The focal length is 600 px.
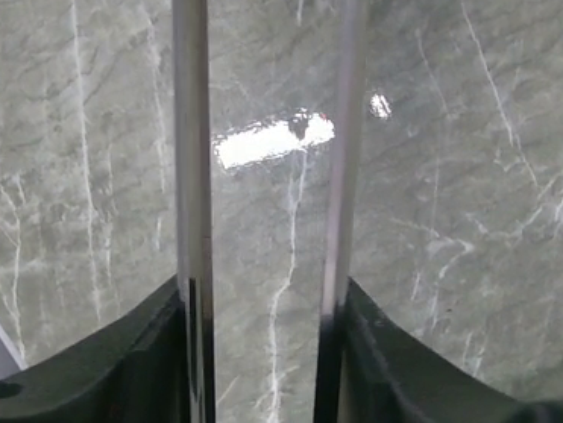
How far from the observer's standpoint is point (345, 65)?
263 millimetres

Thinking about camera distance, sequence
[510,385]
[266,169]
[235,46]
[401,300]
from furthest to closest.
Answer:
[510,385] > [401,300] > [266,169] > [235,46]

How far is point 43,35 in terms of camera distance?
0.27 meters

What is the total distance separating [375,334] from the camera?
10.2cm

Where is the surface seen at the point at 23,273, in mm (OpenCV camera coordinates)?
(-139, 34, 322)

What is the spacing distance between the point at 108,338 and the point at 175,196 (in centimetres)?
20.3

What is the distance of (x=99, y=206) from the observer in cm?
30.3

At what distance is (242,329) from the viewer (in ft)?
1.09

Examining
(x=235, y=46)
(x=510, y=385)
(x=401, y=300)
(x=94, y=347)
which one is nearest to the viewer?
(x=94, y=347)

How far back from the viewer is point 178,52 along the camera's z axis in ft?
0.88

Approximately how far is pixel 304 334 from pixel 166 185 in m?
0.11

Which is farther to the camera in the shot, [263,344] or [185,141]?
[263,344]

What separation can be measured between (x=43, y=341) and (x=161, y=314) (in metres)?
0.26

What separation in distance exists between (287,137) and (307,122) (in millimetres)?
12

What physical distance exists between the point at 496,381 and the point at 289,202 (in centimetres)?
16.4

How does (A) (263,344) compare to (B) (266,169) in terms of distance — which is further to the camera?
(A) (263,344)

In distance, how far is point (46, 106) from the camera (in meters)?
0.28

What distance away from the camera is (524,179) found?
0.938 ft

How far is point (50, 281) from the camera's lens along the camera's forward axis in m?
0.32

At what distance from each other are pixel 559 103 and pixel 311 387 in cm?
20.3

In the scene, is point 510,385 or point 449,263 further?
point 510,385

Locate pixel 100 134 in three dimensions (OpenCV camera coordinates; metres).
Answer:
(-0.087, -0.037, 0.287)

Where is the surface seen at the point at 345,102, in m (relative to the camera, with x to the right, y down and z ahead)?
(0.029, -0.050, 0.270)
